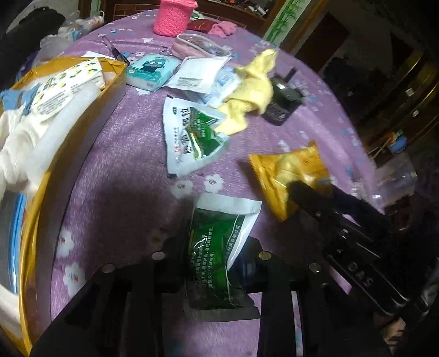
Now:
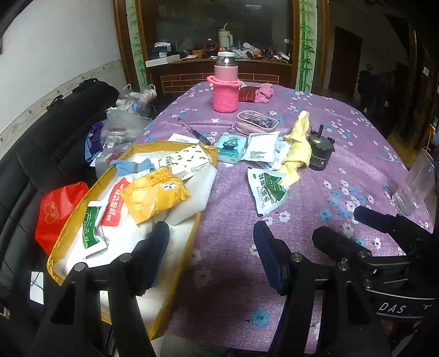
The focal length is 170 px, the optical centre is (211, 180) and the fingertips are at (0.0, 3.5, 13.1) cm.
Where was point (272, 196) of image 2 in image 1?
[197, 146]
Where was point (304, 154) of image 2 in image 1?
[261, 95]
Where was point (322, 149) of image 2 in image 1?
[286, 99]
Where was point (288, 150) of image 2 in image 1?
[237, 86]
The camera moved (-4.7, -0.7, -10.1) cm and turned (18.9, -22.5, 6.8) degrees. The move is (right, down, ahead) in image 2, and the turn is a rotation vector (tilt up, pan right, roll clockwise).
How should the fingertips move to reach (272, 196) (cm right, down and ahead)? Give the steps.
Same point in image 1: (197, 146)
Lens distortion: small
Without the rotation = (197, 146) rotated by (-18.9, 22.5, -6.8) degrees = (265, 201)
Disparity in x = 265 - 272 = -7 px, too small to triangulate
Depth ~ 24.8 cm
Right of the camera ~ 9.4 cm
Down from the camera ~ 2.4 cm
Offset = (right, down, depth) - fingertips = (9.4, 2.4, 24.8) - (0.0, 3.5, 13.1) = (9.4, -1.1, 11.7) cm
Between the fingers? no
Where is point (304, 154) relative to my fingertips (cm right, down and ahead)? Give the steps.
Same point in image 1: (261, 95)
Lens distortion: too large to triangulate
Depth ~ 27.3 cm
Right of the camera ~ 17.0 cm
Down from the camera ~ -4.7 cm
Offset = (right, down, depth) - fingertips = (17.0, -4.7, 27.3) - (0.0, 3.5, 13.1) = (17.0, -8.2, 14.2) cm
Between the fingers? no
